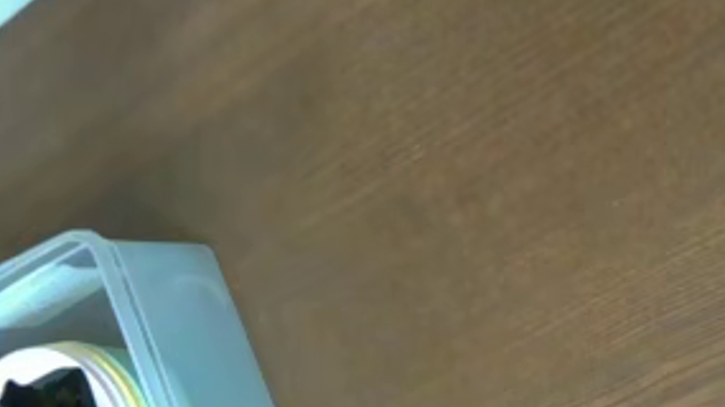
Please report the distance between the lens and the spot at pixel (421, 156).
17.8 in.
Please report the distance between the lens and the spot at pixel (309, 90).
19.2 in.
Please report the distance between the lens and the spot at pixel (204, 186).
20.6 in.
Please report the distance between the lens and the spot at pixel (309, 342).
19.2 in.
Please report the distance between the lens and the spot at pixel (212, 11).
20.6 in.
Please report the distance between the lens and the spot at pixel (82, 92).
22.6 in.
